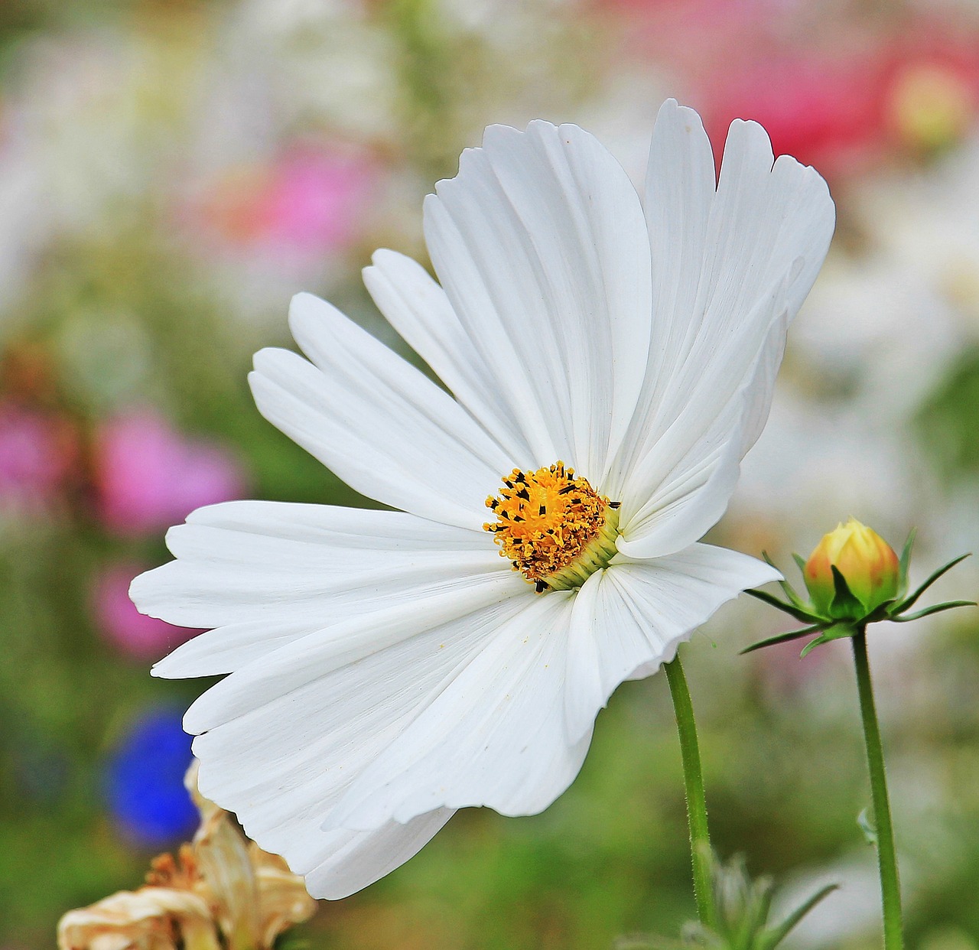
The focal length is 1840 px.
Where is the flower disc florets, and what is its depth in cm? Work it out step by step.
Location: (553, 526)
Edges: (502, 489), (606, 564)
Size in pixels = √((606 − 502)² + (564 − 489)²) = 128 px
True size ≈ 1.2 cm
Depth = focal length × true size ÷ size in pixels = 1840 × 1.2 ÷ 128 = 17.2 cm
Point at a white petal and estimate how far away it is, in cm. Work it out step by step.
Location: (717, 302)
Edges: (661, 548), (752, 125)
Size in pixels = √((752 − 661)² + (548 − 125)²) = 433 px
True size ≈ 3.7 cm
Depth = focal length × true size ÷ size in pixels = 1840 × 3.7 ÷ 433 = 15.7 cm
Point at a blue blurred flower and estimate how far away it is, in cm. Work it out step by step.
Location: (152, 781)
Edges: (152, 846), (153, 709)
Size in pixels = √((153 − 152)² + (846 − 709)²) = 137 px
True size ≈ 2.8 cm
Depth = focal length × true size ÷ size in pixels = 1840 × 2.8 ÷ 137 = 37.6 cm
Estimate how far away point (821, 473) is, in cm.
37.0
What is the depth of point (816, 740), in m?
0.367
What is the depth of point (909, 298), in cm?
39.1
